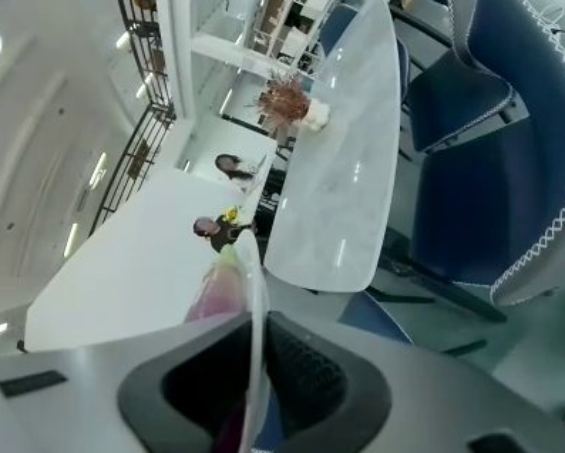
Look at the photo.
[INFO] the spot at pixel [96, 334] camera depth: 261 centimeters
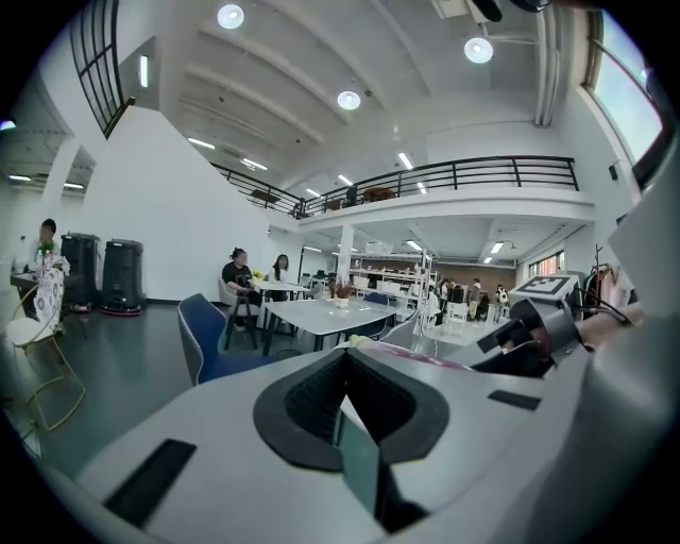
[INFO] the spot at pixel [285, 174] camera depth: 713 centimeters
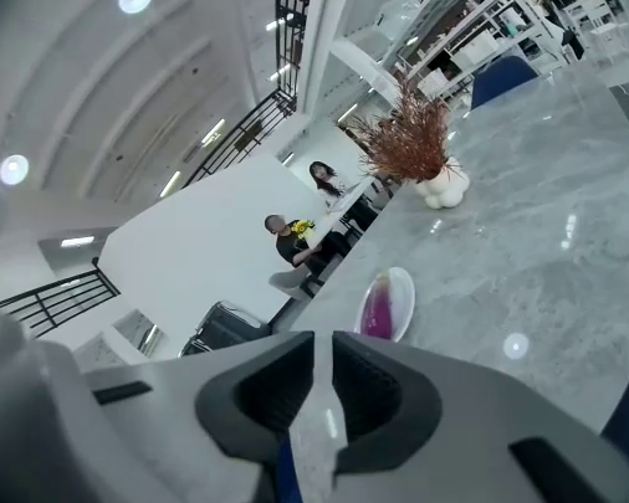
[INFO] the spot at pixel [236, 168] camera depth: 293 centimeters
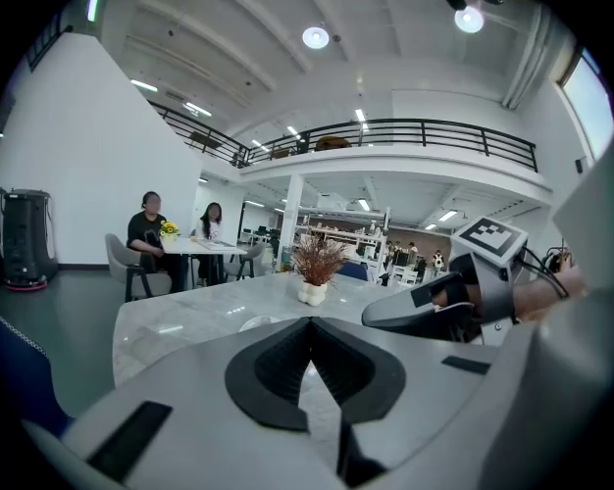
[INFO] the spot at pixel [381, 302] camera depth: 14 centimeters
